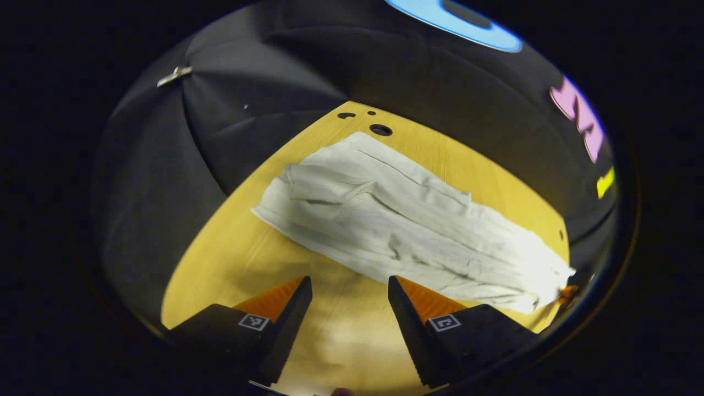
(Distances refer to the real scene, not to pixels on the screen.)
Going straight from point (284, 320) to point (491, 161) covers 65 cm.
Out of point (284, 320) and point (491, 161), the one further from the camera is point (491, 161).
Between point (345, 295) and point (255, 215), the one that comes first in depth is point (345, 295).
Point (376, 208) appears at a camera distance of 24 cm.
